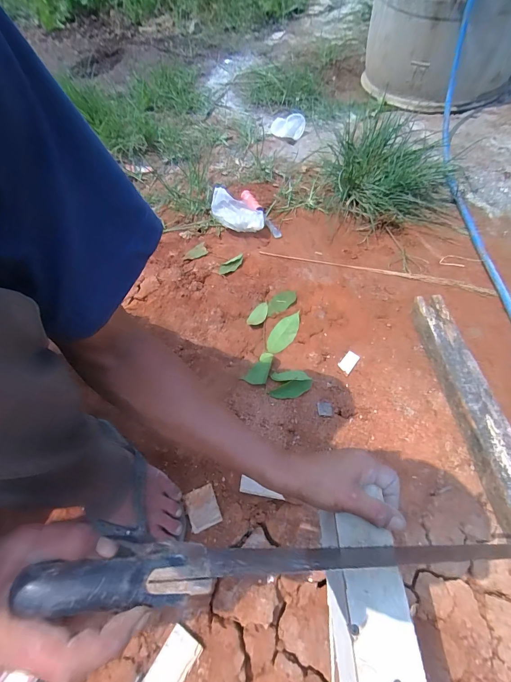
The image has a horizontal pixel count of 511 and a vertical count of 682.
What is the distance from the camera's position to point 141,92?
1.318m

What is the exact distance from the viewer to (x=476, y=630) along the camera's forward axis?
1.386ft

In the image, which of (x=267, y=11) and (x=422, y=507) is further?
(x=267, y=11)

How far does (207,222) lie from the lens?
92.2cm

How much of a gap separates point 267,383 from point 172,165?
91.3cm

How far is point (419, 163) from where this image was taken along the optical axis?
905mm

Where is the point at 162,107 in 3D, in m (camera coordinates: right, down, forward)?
(-0.377, -0.945, 1.300)

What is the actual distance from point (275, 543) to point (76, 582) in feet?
1.156

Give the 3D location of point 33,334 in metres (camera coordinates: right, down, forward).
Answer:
(-0.149, -0.004, 0.216)

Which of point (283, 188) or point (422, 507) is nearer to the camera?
point (422, 507)

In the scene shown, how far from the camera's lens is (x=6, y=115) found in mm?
162

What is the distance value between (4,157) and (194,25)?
2.029 meters

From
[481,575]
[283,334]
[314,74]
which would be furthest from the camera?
[314,74]

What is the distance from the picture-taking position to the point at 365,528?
13.20 inches

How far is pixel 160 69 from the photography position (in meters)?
1.389

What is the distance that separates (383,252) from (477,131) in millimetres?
751

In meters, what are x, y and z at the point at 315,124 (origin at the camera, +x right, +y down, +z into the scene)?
(0.230, -0.829, 1.229)

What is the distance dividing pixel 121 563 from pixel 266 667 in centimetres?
34.9

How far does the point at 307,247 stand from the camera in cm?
86.4

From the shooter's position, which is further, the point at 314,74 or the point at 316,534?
the point at 314,74

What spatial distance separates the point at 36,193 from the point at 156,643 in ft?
1.800

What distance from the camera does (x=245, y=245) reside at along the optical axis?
876 mm

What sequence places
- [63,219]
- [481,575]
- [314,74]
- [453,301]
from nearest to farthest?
[63,219] < [481,575] < [453,301] < [314,74]
